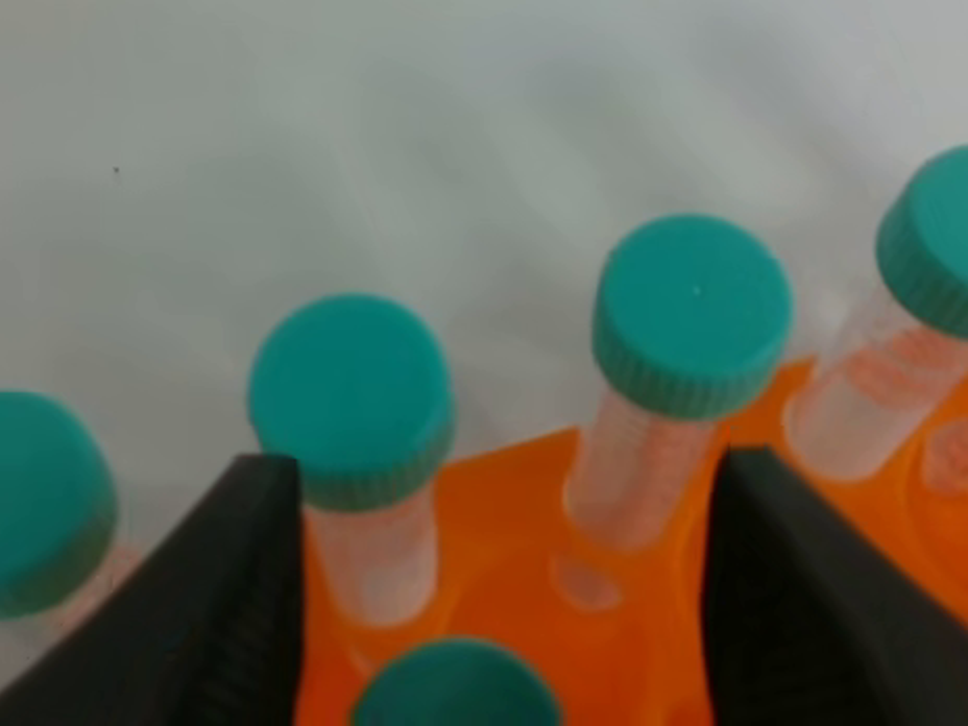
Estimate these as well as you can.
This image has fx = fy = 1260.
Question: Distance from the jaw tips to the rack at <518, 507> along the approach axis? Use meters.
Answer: 0.045

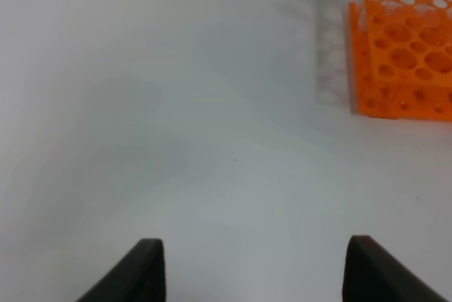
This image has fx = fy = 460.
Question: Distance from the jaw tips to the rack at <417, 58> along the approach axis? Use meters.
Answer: 0.345

